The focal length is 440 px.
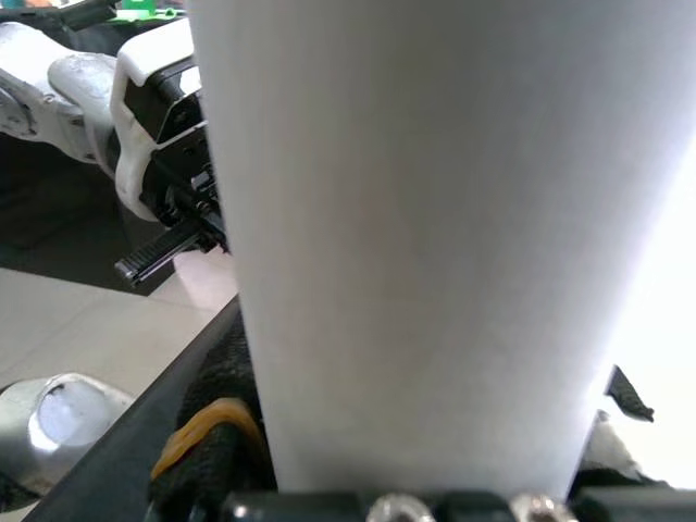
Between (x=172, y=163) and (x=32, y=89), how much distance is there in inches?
4.71

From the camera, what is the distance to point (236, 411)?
0.065 meters

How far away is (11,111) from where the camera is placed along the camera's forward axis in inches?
9.33

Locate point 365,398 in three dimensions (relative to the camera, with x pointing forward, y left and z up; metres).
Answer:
(0.059, -0.002, -0.019)

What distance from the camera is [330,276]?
0.170 ft

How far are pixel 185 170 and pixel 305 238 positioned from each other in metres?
0.139

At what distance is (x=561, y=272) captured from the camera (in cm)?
5.0

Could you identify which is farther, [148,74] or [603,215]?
[148,74]

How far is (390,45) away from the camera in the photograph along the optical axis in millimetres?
40

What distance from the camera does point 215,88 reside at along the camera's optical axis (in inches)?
2.00

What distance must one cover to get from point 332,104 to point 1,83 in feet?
0.858

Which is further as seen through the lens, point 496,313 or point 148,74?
point 148,74

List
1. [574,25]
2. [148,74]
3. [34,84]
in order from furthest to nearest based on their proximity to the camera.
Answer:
[34,84] → [148,74] → [574,25]

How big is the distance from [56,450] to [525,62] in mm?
354

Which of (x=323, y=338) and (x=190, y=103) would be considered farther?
(x=190, y=103)

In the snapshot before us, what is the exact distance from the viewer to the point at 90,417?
31.1 cm

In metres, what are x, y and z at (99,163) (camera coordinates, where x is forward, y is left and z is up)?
(0.222, 0.126, 0.047)

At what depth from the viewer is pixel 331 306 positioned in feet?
0.176

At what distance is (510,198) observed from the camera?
45 millimetres

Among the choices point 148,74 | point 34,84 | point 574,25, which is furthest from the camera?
point 34,84

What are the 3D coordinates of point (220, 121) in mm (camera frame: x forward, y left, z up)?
(52, 15, 16)

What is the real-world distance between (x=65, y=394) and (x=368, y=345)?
1.147 feet
